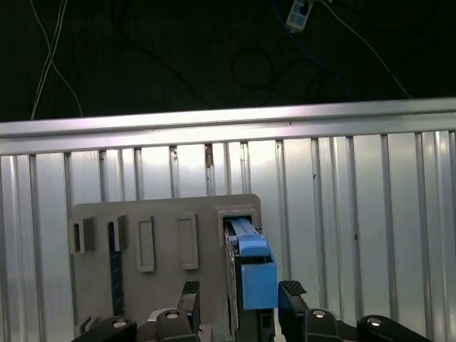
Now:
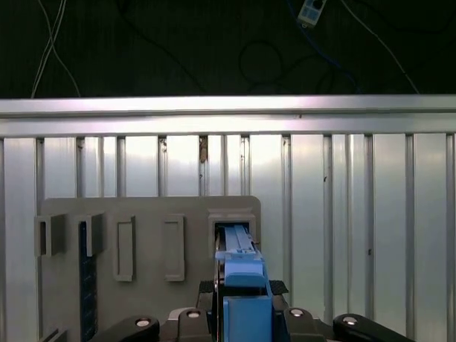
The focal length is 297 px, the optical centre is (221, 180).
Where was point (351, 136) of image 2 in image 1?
[334, 138]
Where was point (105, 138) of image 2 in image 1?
[123, 150]
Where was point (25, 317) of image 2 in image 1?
[61, 308]
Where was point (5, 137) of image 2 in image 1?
[37, 153]
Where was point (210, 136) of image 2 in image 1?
[214, 144]
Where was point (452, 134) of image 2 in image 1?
[420, 133]
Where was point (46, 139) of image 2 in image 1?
[73, 153]
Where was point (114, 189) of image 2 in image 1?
[134, 193]
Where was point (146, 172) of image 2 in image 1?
[161, 178]
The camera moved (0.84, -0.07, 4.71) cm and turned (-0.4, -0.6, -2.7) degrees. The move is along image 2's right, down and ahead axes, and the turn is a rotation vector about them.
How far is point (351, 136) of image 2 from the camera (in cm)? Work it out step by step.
Same point in image 1: (334, 138)
Lens distortion: small
With the camera's turn undone = (334, 138) rotated by (0.4, 0.6, 2.7) degrees = (340, 141)
Disparity in x = 340 - 351 = -11 px
Pixels from centre = 340 - 221 = 119 px
Depth = (focal length * move right - pixels from centre * move ahead) / disparity = (297 * 0.84 - 119 * 4.71) / (-11) = (249.48 - 560.49) / (-11) = -311.01 / (-11) = 28.3 cm
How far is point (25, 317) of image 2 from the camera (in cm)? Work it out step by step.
Same point in image 1: (61, 308)
Lens distortion: small
With the camera's turn undone = (61, 308) rotated by (0.4, 0.6, 2.7) degrees = (60, 297)
Disparity in x = 60 - 25 = 35 px
Pixels from centre = 60 - 221 = -161 px
Depth = (focal length * move right - pixels from centre * move ahead) / disparity = (297 * 0.84 - (-161) * 4.71) / 35 = (249.48 - (-758.31)) / 35 = 1007.79 / 35 = 28.8 cm
